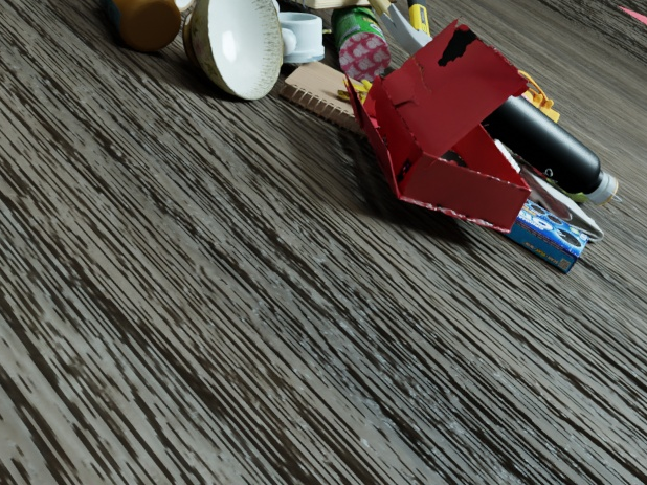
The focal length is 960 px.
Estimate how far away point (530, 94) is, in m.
1.38
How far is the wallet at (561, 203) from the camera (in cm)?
117.5
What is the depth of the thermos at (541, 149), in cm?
119.7
